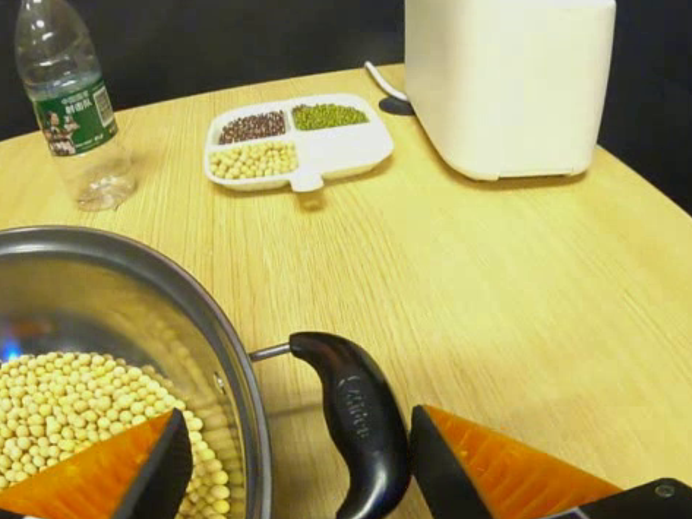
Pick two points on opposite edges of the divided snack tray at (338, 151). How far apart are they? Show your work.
True span ≈ 16.1 cm
Edge pixels: (204, 158), (388, 132)
Span in pixels = √((388 - 204)² + (158 - 132)²) = 186 px
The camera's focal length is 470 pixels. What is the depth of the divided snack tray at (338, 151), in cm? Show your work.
Distance = focal length · true span / span in pixels = 470 · 16.1 / 186 = 40.7 cm
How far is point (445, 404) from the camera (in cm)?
18.9
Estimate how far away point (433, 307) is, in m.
0.241
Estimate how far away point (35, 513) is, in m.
0.075
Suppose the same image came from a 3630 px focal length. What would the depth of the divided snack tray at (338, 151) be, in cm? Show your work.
Distance = focal length · true span / span in pixels = 3630 · 16.1 / 186 = 314.2 cm
